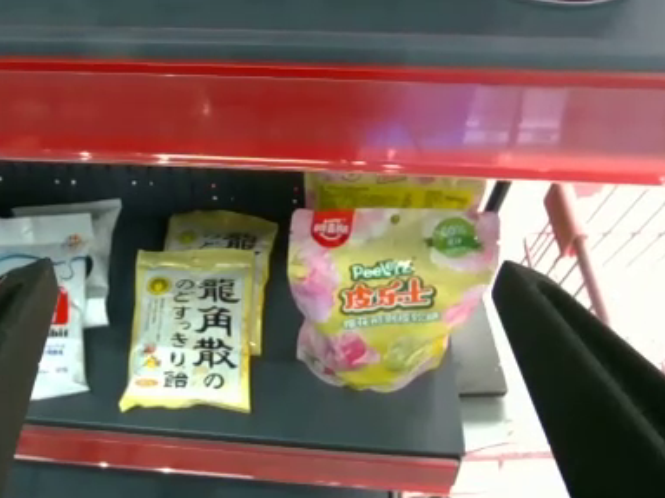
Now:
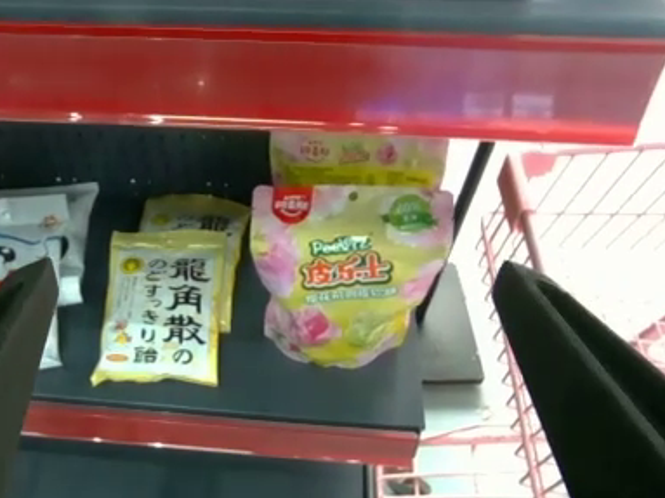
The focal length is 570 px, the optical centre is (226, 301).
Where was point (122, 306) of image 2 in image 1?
[150, 329]
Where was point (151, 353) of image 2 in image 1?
[182, 377]
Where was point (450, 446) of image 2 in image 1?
[476, 462]
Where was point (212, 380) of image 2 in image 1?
[245, 406]
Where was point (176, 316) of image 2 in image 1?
[206, 339]
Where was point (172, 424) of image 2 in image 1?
[206, 451]
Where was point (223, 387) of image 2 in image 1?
[255, 413]
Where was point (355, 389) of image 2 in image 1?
[391, 414]
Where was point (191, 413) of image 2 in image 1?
[225, 440]
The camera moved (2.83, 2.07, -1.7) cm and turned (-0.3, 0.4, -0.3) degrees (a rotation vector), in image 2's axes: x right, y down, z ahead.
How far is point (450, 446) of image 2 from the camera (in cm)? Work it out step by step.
Same point in image 1: (476, 462)
Lens distortion: small
Corrected for the turn = (476, 462) rotated by (0.3, -0.4, 0.3) degrees = (470, 460)
Disparity in x = 470 - 450 = 20 px
Pixels from centre = 470 - 226 = 244 px
Depth = (focal length * move right - pixels from centre * move ahead) / disparity = (570 * 2.83 - 244 * (-1.7)) / 20 = (1613.1 - (-414.8)) / 20 = 2027.9 / 20 = 101.4 cm
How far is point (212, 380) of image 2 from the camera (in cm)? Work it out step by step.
Same point in image 1: (245, 406)
Lens distortion: small
Corrected for the turn = (245, 406) rotated by (0.3, -0.4, 0.3) degrees = (240, 403)
Disparity in x = 240 - 212 = 28 px
Pixels from centre = 240 - 226 = 14 px
Depth = (focal length * move right - pixels from centre * move ahead) / disparity = (570 * 2.83 - 14 * (-1.7)) / 28 = (1613.1 - (-23.8)) / 28 = 1636.9 / 28 = 58.5 cm
